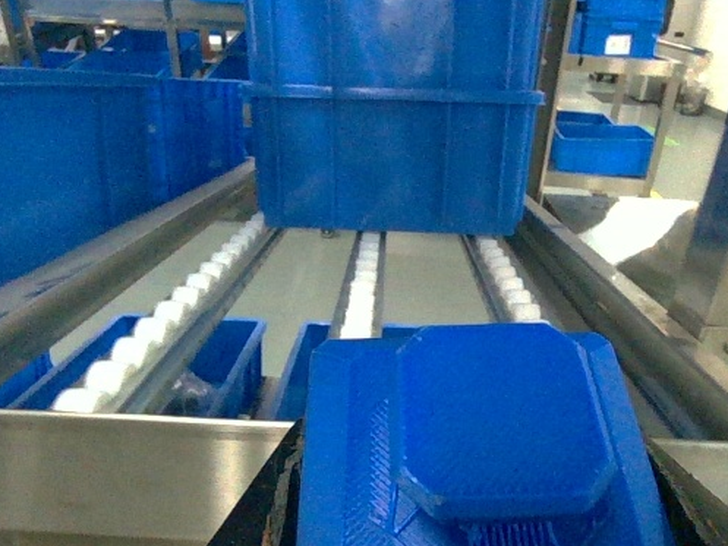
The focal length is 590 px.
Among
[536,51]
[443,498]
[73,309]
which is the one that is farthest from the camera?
[536,51]

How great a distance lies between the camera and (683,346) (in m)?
0.37

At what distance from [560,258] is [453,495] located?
1.953ft

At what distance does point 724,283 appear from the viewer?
36.3 centimetres

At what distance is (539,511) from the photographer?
0.06 m

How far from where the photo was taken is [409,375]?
0.07 metres

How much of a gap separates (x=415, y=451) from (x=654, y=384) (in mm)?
385

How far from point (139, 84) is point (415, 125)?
314mm

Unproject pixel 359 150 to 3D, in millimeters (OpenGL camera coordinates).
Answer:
(-4, 143, -704)

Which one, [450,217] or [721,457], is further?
[450,217]

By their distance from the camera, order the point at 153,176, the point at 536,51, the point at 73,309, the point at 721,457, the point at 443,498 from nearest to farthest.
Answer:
the point at 443,498, the point at 721,457, the point at 73,309, the point at 536,51, the point at 153,176

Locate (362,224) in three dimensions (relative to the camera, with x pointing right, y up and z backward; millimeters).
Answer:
(-1, 59, -736)

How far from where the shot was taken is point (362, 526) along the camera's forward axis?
0.214ft

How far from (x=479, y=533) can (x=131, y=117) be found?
71.5 centimetres

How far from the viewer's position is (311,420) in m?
0.08

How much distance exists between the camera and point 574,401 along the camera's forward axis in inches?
2.73

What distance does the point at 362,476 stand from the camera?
0.07 m

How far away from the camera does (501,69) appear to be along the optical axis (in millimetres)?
659

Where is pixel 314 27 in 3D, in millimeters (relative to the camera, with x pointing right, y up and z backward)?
(-54, 270, -672)

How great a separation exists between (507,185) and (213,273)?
35.2 centimetres

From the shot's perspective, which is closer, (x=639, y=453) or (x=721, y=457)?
(x=639, y=453)

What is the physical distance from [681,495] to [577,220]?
0.90m

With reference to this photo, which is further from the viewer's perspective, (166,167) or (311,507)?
(166,167)
